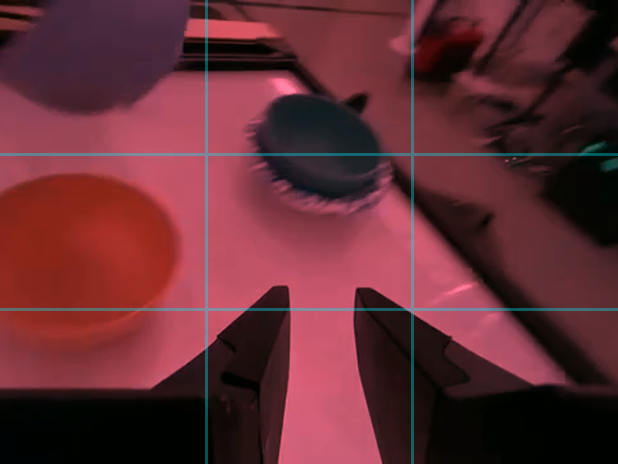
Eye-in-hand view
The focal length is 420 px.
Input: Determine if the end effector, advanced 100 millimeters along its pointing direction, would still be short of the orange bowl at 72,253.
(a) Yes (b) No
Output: a
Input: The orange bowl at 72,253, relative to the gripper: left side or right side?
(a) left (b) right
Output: a
